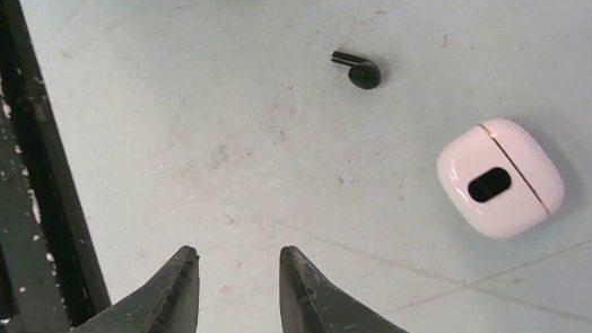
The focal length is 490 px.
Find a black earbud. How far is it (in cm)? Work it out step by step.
Location: (363, 75)
Opposite edges: (342, 51), (376, 86)
Size in pixels = √((376 - 342)² + (86 - 51)²) = 49 px
Physical size ≈ 2.7 cm
Distance from the camera = focal length · physical size / size in pixels = 490 · 2.7 / 49 = 27.0 cm
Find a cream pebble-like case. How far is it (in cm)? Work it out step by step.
Location: (499, 176)
Opposite edges: (465, 132), (535, 225)
Size in pixels = √((535 - 465)² + (225 - 132)²) = 116 px
Physical size ≈ 5.3 cm
Distance from the camera = focal length · physical size / size in pixels = 490 · 5.3 / 116 = 22.4 cm
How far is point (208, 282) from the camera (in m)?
0.295
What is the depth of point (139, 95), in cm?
31.3
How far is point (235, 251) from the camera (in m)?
0.290
